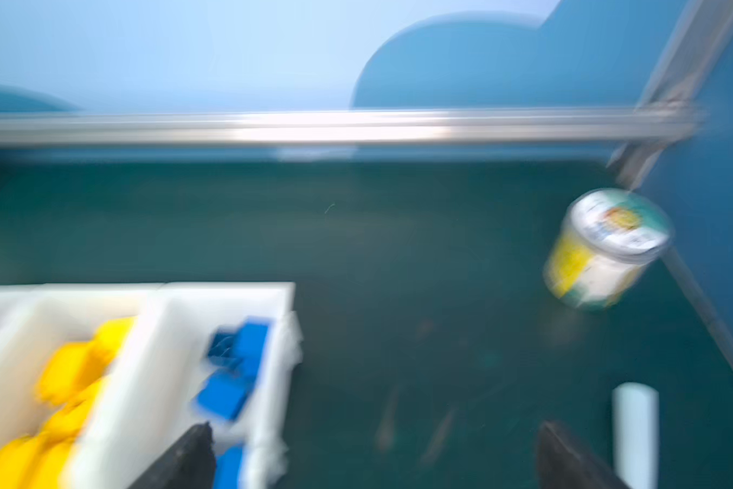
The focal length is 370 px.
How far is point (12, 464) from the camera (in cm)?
28.4
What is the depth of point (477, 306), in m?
0.406
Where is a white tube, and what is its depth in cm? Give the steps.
Position in the image: (635, 440)
Opposite edges: (613, 445), (658, 445)
Apparent size = 658 - 613 = 45 px
Real size ≈ 3.9 cm
Distance = focal length · real size / apparent size = 370 · 3.9 / 45 = 32.1 cm
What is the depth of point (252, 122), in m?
0.507
